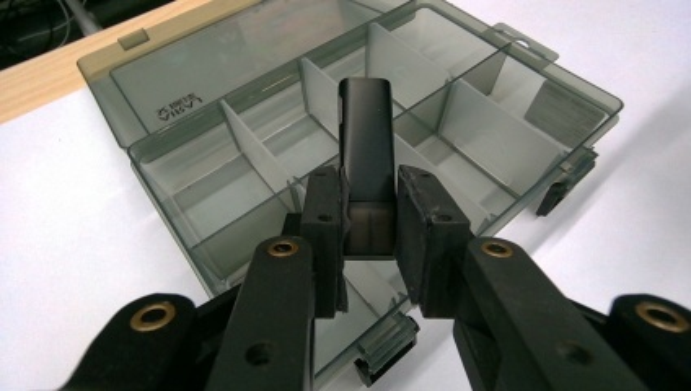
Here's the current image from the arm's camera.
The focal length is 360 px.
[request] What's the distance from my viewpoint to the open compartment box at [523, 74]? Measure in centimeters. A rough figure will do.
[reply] 20 centimeters
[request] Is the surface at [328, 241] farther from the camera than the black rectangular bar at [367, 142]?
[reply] no
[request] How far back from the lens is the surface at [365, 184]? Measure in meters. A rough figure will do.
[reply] 0.10 meters
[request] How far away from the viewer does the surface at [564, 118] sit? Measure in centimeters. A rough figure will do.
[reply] 19 centimeters
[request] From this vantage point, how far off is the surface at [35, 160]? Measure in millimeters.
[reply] 210 millimeters
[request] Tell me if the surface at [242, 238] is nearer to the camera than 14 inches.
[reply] yes
